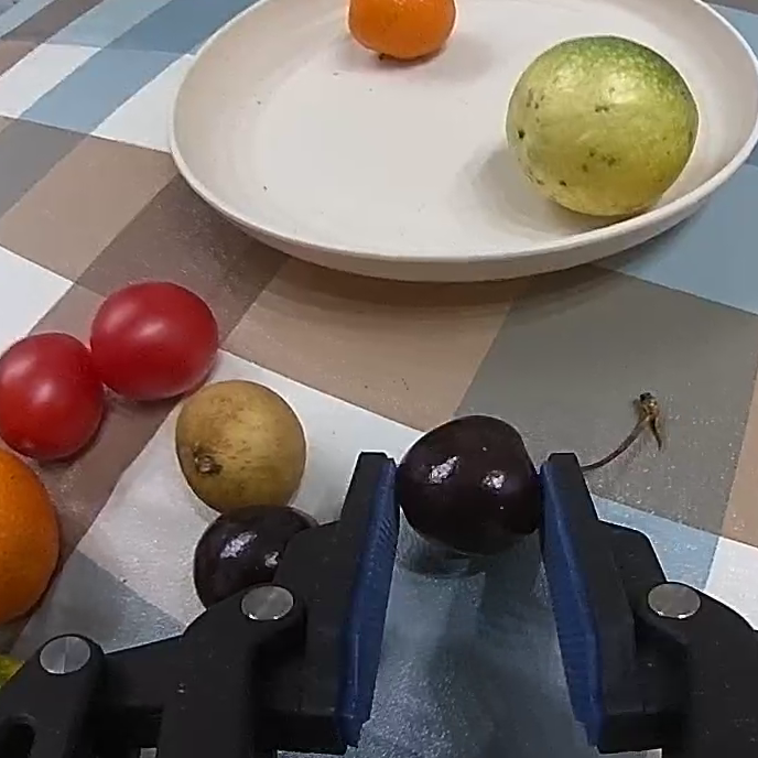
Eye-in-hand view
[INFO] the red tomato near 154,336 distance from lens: 14.3 centimeters
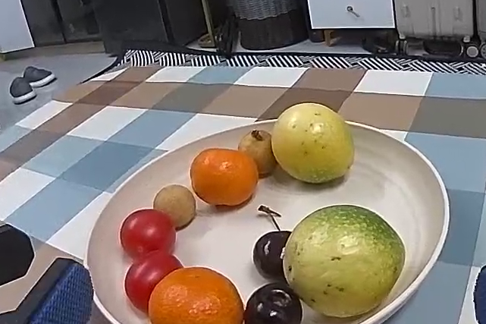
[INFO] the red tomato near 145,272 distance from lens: 20.0 centimeters
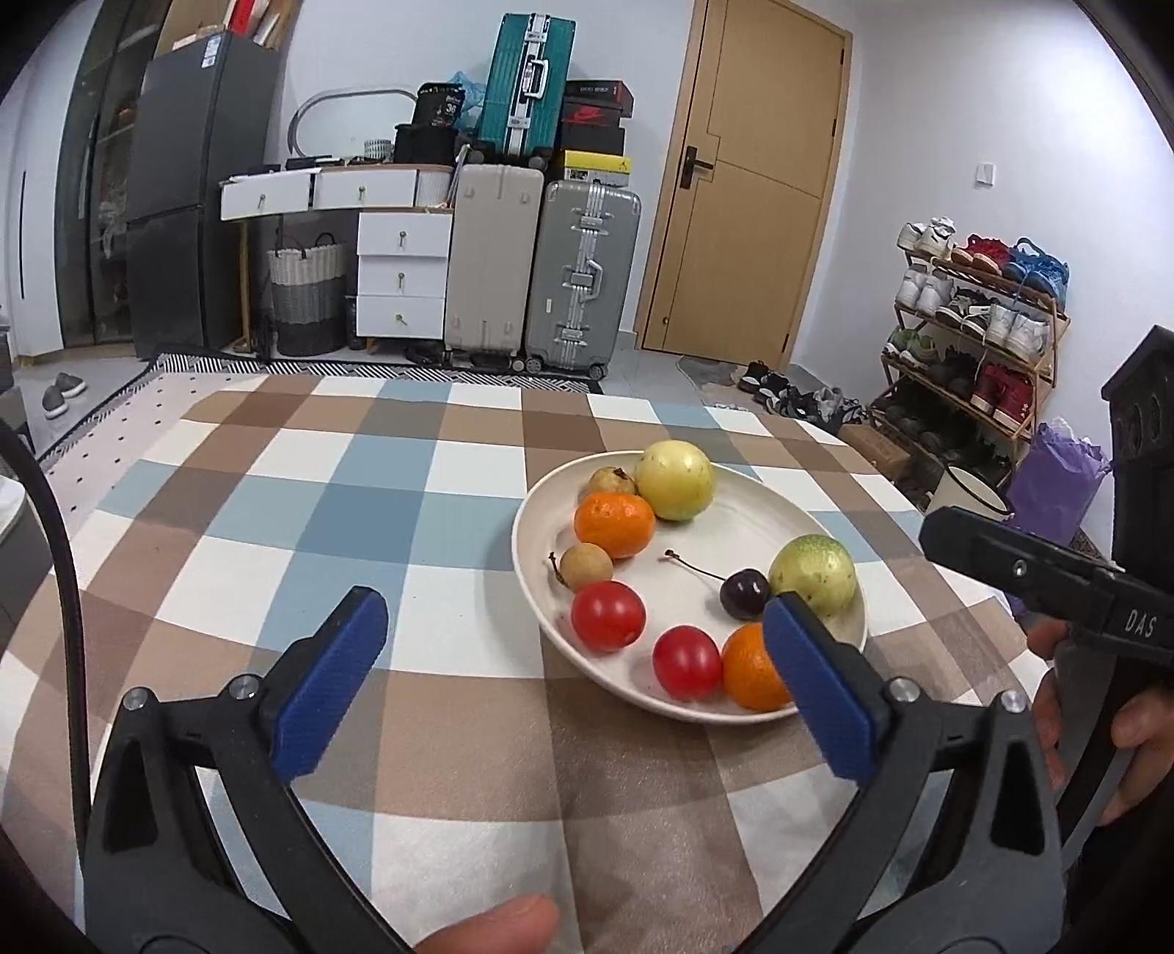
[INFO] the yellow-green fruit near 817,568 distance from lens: 19.3 centimeters
